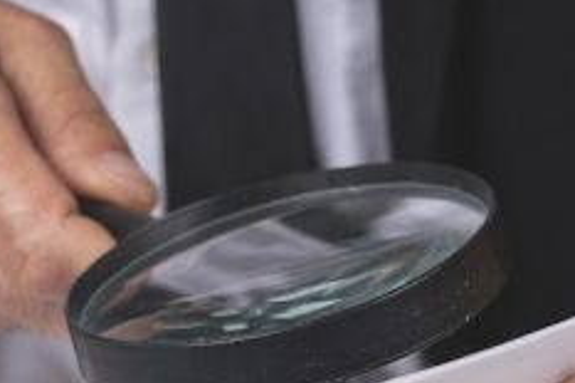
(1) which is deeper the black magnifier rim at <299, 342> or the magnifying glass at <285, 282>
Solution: The magnifying glass
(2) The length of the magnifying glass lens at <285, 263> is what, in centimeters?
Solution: Roughly 9.5 cm
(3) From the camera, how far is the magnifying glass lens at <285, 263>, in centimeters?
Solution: Roughly 59.3 cm
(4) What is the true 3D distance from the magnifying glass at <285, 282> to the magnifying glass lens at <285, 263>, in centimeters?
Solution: Roughly 1.5 cm
